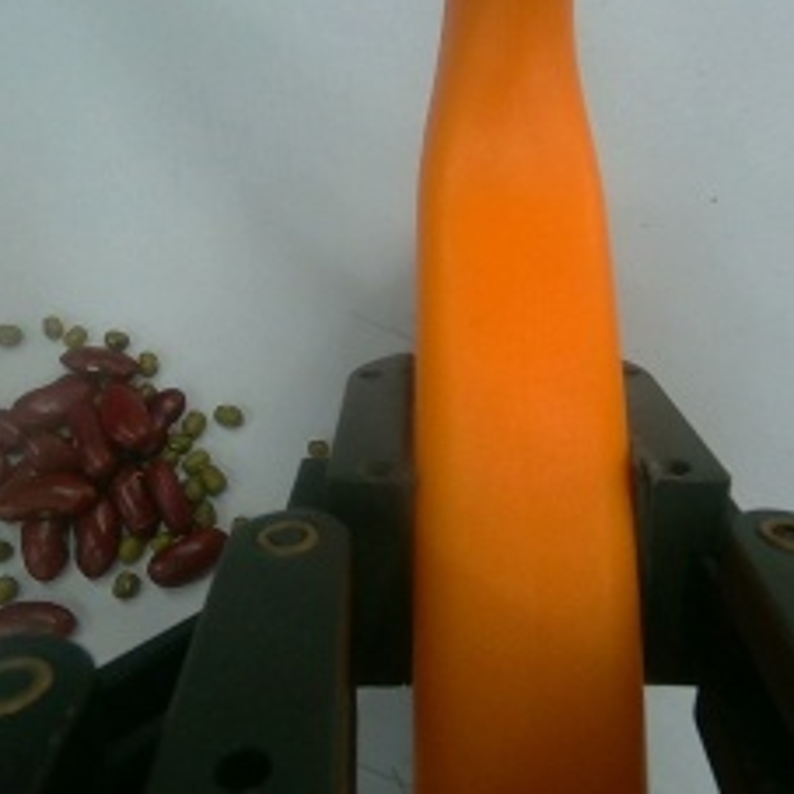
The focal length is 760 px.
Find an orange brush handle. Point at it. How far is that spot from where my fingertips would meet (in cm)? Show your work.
Where the fingertips would meet: at (485, 417), depth: about 11.2 cm
Orange brush handle: at (526, 662), depth: about 7.2 cm
Forward = object depth - fingertip depth = 7.2 - 11.2 = -4.0 cm
Right of the fingertips: about 0.1 cm
Down from the fingertips: about 2.1 cm
Straight-line distance = sqrt(forward^2 + right^2 + down^2) = sqrt((-4.0)^2 + 0.1^2 + 2.1^2) = 4.5 cm
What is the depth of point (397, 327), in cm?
16.0
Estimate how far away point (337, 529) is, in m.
0.07
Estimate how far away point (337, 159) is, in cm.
17.0
